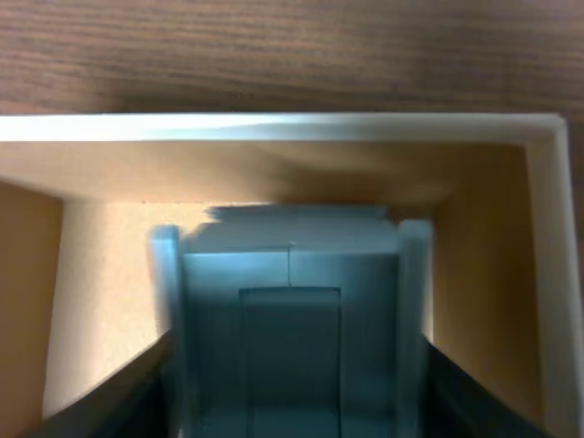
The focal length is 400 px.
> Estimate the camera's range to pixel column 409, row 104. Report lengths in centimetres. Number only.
19.1
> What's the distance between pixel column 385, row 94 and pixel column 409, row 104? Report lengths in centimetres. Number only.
1.3
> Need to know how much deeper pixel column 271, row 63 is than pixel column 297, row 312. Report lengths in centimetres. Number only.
12.5
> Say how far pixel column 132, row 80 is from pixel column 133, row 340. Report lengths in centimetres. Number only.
13.1
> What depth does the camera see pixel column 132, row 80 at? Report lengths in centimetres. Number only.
20.6
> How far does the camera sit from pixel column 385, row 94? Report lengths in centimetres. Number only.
19.3
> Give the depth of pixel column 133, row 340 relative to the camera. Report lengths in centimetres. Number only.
18.5
